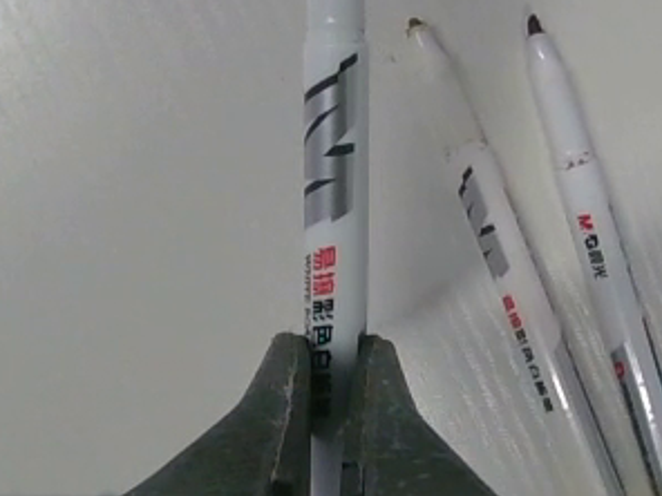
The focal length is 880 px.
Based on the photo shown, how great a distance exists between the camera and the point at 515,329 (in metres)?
0.194

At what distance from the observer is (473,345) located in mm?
198

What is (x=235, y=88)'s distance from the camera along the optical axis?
0.187 m

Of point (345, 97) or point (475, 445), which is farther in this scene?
point (475, 445)

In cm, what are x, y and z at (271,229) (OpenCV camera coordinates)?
(-1.3, -0.4, 19.2)

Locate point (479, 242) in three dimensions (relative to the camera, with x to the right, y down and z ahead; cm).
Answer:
(3.3, -0.1, 19.2)

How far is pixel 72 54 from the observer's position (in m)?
0.185

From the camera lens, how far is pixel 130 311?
7.63 inches

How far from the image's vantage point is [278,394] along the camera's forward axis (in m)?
0.113

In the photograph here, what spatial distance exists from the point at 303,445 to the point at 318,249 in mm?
44

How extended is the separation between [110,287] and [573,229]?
0.102 m

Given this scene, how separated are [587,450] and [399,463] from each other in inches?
4.81

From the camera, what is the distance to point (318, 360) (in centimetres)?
13.2

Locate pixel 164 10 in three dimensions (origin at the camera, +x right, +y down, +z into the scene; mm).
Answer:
(-34, -49, 184)

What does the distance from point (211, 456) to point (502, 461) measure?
0.126 m

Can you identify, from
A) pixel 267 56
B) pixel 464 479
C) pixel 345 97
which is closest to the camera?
pixel 464 479

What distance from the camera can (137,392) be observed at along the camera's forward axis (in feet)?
0.646

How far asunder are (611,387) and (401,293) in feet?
0.181

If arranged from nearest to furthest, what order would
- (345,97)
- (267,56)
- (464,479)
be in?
(464,479) → (345,97) → (267,56)

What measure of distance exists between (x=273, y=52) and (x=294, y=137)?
0.018 meters

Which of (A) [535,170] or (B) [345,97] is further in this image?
(A) [535,170]

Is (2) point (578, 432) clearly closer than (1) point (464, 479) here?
No

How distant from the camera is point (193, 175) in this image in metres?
0.190
